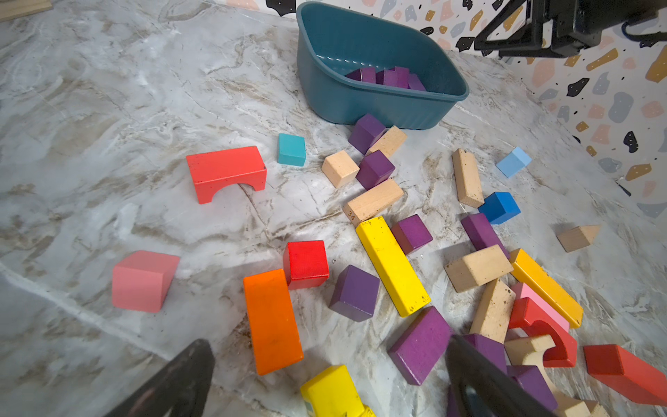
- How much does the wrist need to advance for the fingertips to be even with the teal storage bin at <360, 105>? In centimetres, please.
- Approx. 23.3cm.
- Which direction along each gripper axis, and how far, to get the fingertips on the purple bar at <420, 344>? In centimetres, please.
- 7.4cm right, 8.8cm down and 6.3cm forward.
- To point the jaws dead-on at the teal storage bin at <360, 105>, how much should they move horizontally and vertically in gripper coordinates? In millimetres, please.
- 35mm right and 70mm up.
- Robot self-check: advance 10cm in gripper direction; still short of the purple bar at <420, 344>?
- No.
